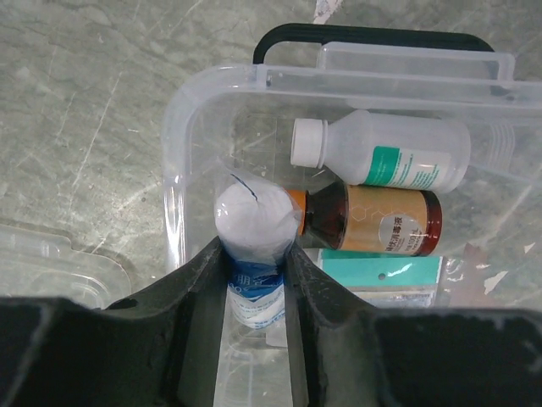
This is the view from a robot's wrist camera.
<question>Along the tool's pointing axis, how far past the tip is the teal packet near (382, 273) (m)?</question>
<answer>0.022 m</answer>
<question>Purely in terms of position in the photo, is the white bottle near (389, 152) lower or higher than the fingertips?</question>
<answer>Higher</answer>
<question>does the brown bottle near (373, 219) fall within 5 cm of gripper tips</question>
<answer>No</answer>
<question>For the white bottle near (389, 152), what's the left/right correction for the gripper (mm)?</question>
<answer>Right 65 mm</answer>
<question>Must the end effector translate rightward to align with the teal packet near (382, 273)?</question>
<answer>Yes</answer>
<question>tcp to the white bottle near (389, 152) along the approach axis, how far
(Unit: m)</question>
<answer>0.061 m</answer>
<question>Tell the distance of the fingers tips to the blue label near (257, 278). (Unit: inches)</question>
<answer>0.6 in</answer>
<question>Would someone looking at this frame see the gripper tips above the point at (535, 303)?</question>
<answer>Yes</answer>
